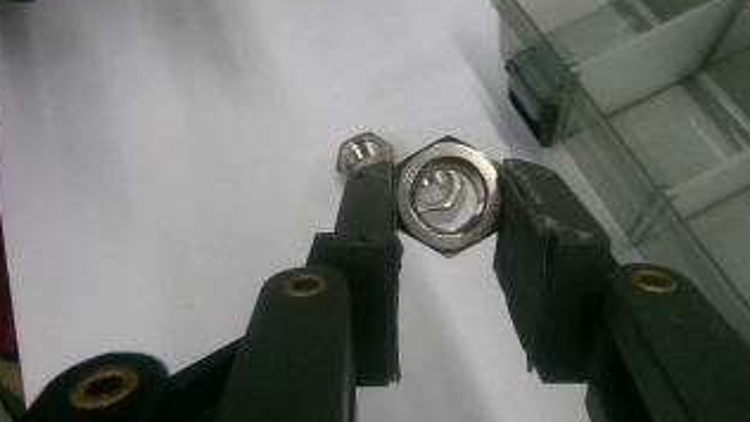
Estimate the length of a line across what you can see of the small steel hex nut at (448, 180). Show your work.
True span ≈ 2.2 cm
Endpoints: (448, 138), (448, 254)
Apparent span = 254 − 138 = 116 px
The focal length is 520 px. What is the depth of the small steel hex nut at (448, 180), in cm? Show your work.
Depth = focal length × true span ÷ apparent span = 520 × 2.2 ÷ 116 = 9.9 cm
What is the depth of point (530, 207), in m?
0.086
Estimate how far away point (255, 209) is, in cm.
20.7
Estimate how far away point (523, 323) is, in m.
0.088
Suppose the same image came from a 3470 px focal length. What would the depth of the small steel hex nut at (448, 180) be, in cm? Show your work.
Depth = focal length × true span ÷ apparent span = 3470 × 2.2 ÷ 116 = 65.8 cm
